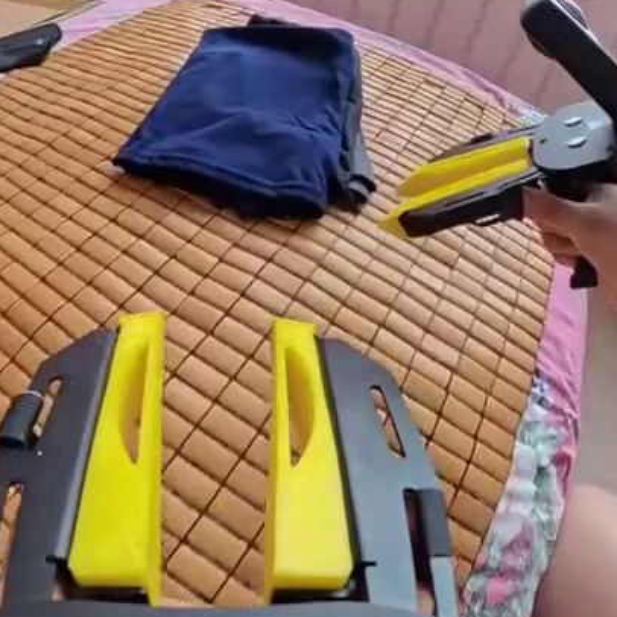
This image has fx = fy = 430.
Checking: how far is the point at column 18, row 78 from my camera right now? Roughly is fine. Answer in a sentence. Answer: I'd say 625 millimeters.
Camera-to-point at column 532, row 412 range? Roughly is fine. Answer in a sentence. Answer: I'd say 468 millimeters.
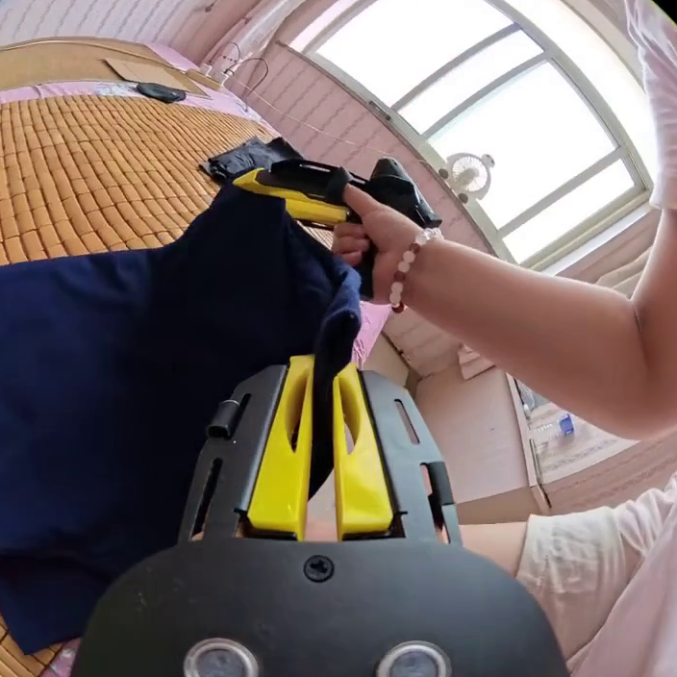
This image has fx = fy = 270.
Checking: how far is the point at column 455, row 446 from my camera right now? Roughly is fine. Answer in a sentence. Answer: I'd say 1433 millimeters.
Camera-to-point at column 251, row 418 range? Roughly is fine. Answer in a sentence. Answer: I'd say 85 millimeters.
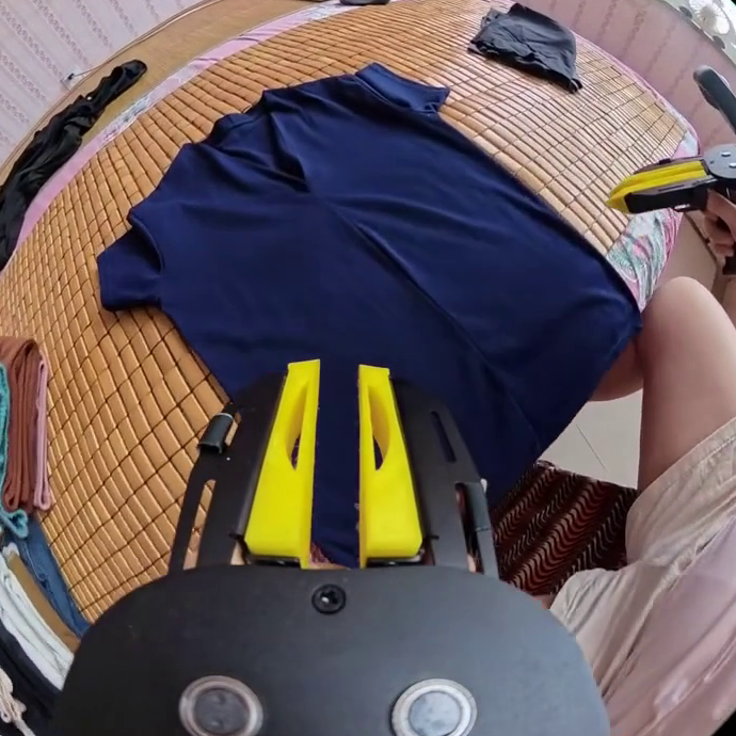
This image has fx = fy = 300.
Checking: how far is the point at column 395, row 99 from my camera right now? Roughly is fine. Answer in a sentence. Answer: I'd say 420 millimeters.
Camera-to-point at column 457, row 163 range? Roughly is fine. Answer in a sentence. Answer: I'd say 415 millimeters.
